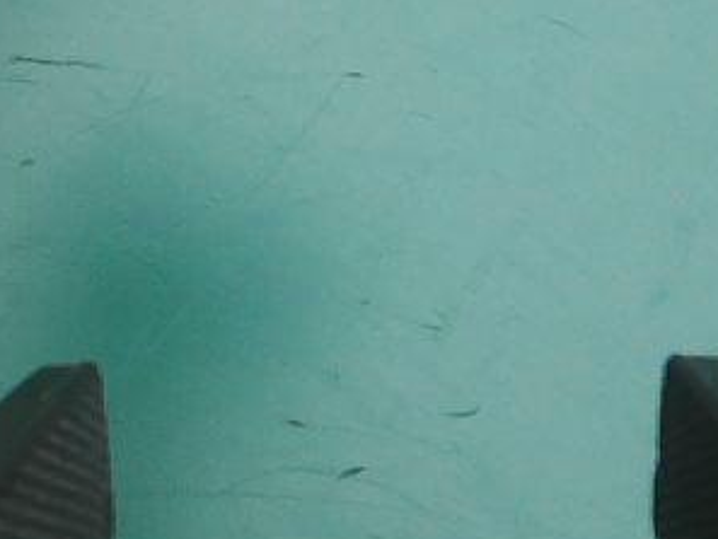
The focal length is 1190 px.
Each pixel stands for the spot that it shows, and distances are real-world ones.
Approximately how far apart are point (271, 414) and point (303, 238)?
0.149ft

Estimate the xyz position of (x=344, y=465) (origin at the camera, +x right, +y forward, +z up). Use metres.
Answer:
(-0.004, 0.315, -0.050)

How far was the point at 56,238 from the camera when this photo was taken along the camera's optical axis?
0.972 feet

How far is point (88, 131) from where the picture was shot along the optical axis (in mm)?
295

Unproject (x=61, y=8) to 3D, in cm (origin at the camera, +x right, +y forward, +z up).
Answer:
(-7.4, 29.1, 6.5)

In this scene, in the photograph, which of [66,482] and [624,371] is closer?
[66,482]

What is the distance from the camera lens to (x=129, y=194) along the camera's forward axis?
29.9 cm

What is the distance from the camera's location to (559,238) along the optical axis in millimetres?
321

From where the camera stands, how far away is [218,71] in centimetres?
30.0

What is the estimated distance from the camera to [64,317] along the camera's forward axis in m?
0.30

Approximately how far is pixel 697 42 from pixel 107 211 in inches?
6.49

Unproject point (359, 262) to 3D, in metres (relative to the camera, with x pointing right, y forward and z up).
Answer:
(0.000, 0.311, 0.002)

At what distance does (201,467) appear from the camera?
1.011 feet

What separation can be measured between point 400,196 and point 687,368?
7.82 inches

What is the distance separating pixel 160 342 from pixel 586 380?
11.3 centimetres

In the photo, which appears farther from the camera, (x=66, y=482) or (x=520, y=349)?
(x=520, y=349)

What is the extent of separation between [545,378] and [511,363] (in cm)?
1.0

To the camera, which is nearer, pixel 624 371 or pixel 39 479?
pixel 39 479

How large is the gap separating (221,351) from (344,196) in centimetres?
5.0

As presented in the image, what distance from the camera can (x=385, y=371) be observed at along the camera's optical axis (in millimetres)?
315

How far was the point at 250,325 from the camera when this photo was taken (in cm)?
30.7
